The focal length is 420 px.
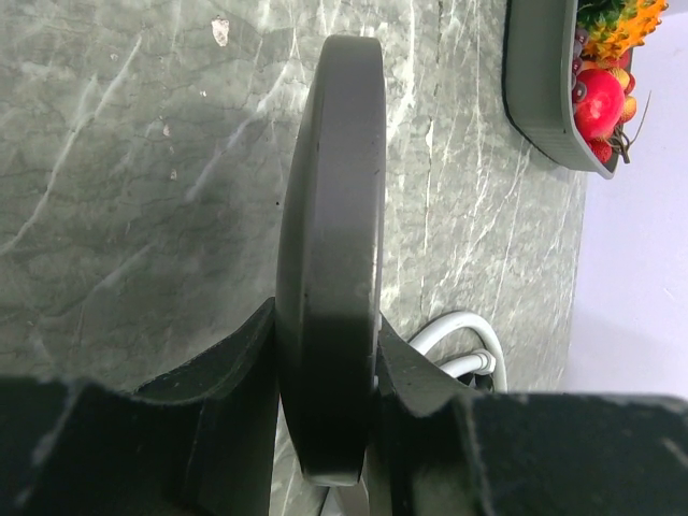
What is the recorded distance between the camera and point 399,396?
0.070m

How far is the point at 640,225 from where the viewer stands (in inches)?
29.39

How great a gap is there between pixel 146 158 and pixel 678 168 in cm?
86.2

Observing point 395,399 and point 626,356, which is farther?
point 626,356

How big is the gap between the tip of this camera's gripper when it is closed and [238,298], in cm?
5.7

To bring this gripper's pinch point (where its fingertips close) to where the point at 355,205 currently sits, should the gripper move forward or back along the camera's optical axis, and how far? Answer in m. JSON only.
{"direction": "back", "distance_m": 0.074}

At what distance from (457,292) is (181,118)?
0.281 m

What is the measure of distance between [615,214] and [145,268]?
846 mm

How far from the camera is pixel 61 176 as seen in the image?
5.15 inches

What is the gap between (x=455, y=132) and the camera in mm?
334

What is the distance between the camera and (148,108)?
0.489ft

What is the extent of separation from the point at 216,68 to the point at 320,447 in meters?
0.150

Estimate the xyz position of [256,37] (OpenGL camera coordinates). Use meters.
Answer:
(-0.037, 0.097, -0.180)

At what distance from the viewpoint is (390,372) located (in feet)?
0.279

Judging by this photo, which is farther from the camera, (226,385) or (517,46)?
(517,46)

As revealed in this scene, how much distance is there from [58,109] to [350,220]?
111 mm

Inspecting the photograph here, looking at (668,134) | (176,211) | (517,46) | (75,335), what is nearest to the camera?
(75,335)

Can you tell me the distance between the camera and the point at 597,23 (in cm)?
46.5

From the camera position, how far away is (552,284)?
638 millimetres

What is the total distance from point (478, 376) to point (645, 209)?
22.36 inches

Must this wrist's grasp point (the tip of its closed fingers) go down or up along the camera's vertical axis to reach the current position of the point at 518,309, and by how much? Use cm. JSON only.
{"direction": "down", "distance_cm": 4.2}

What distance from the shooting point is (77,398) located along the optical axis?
3.5 centimetres

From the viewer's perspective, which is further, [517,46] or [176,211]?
[517,46]

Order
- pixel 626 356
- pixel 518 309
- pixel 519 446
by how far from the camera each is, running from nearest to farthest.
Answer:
pixel 519 446
pixel 518 309
pixel 626 356

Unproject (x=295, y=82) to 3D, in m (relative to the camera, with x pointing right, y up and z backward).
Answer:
(-0.023, 0.085, -0.200)

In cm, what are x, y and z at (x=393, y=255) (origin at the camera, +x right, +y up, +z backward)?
(3.5, 0.4, -28.5)

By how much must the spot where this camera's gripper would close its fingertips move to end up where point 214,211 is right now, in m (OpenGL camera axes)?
(-0.047, 0.038, -0.025)
